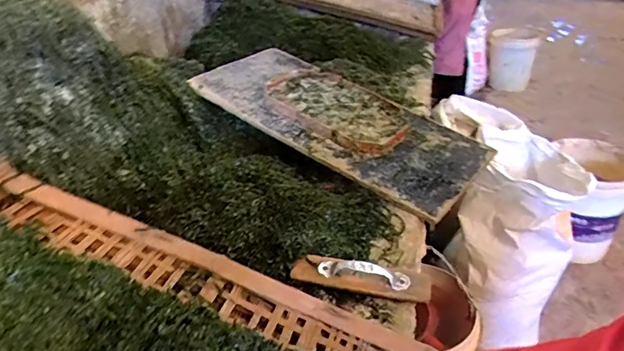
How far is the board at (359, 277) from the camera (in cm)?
71.8
